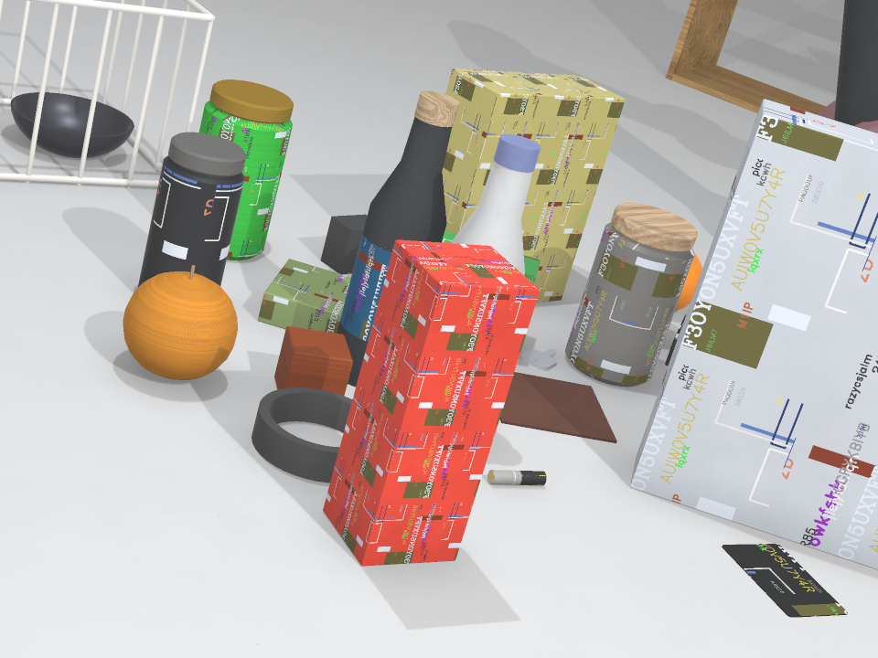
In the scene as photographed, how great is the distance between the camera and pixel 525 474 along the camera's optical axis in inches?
43.76

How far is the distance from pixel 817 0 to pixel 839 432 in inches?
120.74

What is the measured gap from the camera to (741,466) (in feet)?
3.722

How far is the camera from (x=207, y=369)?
3.630ft

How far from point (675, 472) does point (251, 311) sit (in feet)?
1.229

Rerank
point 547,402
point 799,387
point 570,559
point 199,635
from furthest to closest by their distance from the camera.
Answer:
point 547,402 > point 799,387 > point 570,559 > point 199,635

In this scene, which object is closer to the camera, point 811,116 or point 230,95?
point 811,116

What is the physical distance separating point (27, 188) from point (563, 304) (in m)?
0.509

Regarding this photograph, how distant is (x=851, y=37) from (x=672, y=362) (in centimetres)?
57.1

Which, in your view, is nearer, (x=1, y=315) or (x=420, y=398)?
(x=420, y=398)

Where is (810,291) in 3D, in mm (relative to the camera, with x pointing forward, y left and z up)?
(1079, -261, 26)

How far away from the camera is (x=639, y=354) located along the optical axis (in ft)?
4.306

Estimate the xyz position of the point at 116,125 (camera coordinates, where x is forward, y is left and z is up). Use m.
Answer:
(1.536, 0.322, 0.203)

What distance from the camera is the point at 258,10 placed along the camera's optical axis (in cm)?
224.5

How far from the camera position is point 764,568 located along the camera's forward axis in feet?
3.594

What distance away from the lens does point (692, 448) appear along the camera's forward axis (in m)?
1.137

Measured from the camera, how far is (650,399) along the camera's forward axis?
4.332 feet
